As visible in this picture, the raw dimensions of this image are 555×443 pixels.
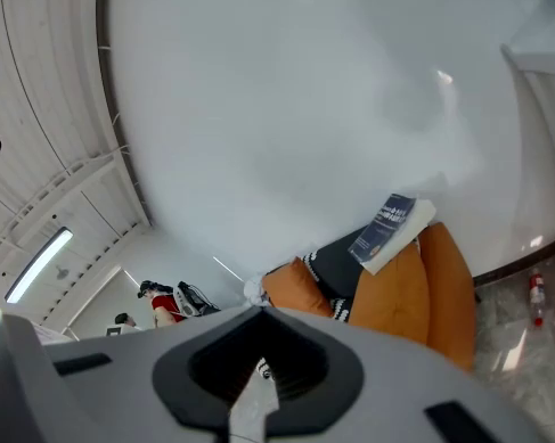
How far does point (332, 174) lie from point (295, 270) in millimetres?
463

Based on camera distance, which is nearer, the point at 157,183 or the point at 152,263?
the point at 157,183

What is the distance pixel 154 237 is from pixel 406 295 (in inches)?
127.15

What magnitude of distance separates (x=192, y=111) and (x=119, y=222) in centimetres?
242.5

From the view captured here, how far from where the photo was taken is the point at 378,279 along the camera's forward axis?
35.2 centimetres

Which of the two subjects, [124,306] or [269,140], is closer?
[269,140]

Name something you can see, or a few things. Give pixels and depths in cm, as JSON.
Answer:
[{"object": "book", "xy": [390, 229], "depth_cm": 39.8}]

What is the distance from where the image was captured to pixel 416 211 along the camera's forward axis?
1.167 feet

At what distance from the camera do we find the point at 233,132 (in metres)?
0.622

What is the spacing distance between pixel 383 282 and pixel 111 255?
3.405 metres

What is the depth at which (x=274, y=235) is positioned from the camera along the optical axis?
95.2 cm

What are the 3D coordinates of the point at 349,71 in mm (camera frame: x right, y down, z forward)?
(181, -362, 327)

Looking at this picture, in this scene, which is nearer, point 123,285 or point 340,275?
point 340,275

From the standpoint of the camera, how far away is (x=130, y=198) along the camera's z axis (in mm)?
1914

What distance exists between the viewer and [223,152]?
2.342 feet

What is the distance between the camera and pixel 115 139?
106.4cm

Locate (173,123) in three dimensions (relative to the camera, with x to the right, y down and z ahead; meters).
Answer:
(-0.539, -0.523, 0.747)

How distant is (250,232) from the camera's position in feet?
3.535
